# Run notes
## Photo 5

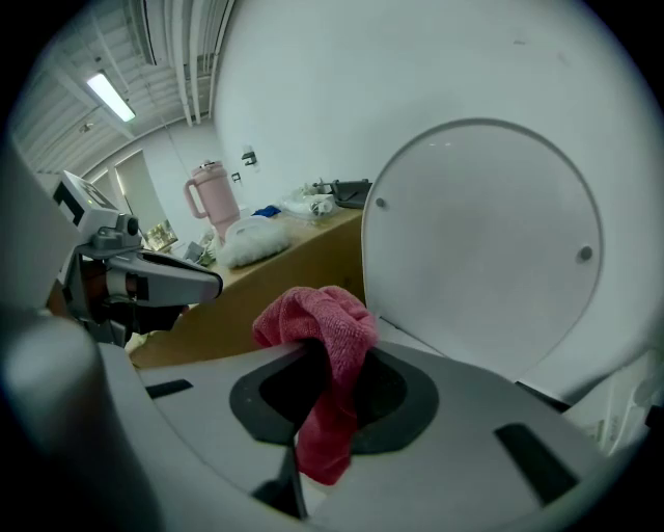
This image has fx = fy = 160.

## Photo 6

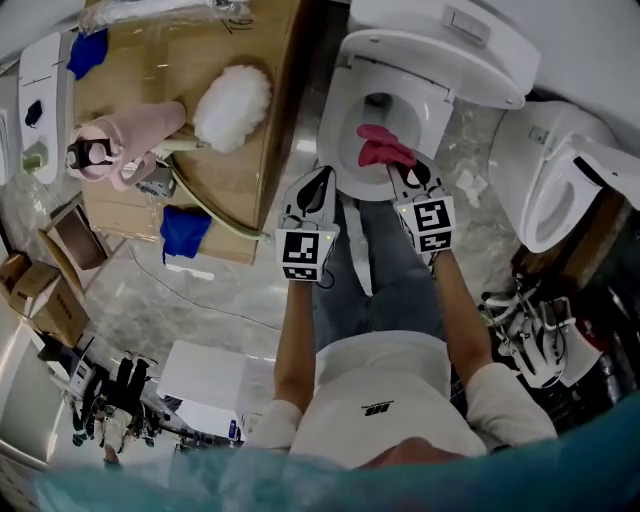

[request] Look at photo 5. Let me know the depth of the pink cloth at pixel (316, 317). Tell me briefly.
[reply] Roughly 9.3 centimeters.
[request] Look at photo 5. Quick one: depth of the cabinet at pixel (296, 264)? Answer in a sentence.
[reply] The camera is 35.0 centimeters from the cabinet at pixel (296, 264).
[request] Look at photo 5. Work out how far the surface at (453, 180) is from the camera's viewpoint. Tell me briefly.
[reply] Roughly 14.7 centimeters.
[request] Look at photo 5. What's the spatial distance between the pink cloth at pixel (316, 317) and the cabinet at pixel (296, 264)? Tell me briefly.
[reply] Estimated: 26.9 centimeters.
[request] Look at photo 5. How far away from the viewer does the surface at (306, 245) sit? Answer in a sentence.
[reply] It's about 35.1 centimeters away.
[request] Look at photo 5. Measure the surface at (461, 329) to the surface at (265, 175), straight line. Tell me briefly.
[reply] ~157.1 centimeters
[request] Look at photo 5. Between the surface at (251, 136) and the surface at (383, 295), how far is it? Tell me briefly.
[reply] roughly 165.6 centimeters
